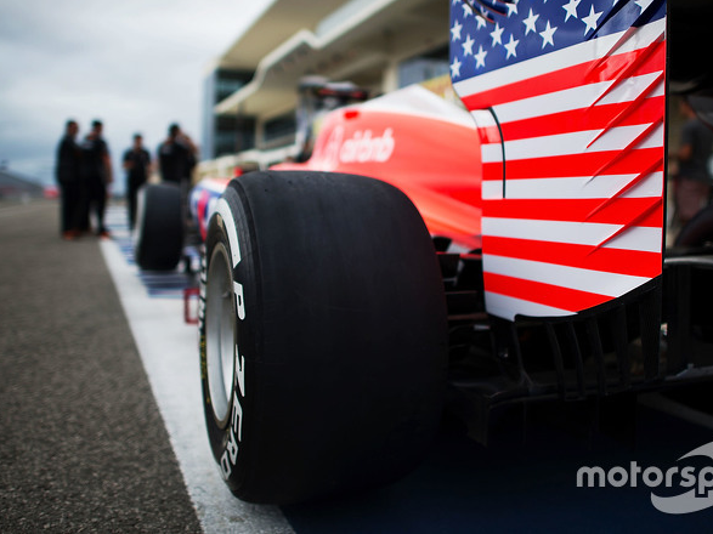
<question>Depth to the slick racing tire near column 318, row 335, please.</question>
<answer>4.4 ft.</answer>
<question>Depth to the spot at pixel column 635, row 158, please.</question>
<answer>4.1 ft.</answer>
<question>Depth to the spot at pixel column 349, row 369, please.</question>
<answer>4.4 ft.</answer>
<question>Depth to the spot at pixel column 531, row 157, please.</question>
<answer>4.9 ft.</answer>
